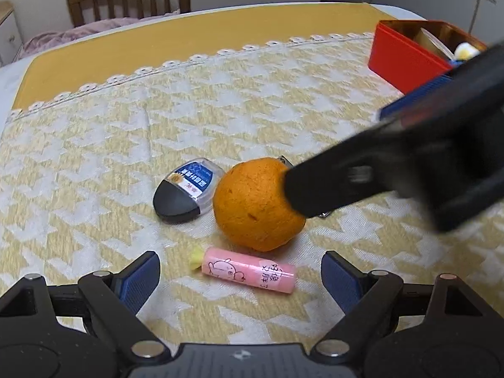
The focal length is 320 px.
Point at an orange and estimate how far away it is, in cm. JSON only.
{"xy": [256, 204], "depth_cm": 15.9}
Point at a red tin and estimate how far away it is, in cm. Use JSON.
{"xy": [403, 58], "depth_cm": 30.1}
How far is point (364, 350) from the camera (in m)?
0.060
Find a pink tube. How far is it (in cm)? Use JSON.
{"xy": [248, 270], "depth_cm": 16.7}
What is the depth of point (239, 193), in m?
0.163
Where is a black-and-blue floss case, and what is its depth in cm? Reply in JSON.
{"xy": [187, 189], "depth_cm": 20.6}
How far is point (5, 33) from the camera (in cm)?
67.7
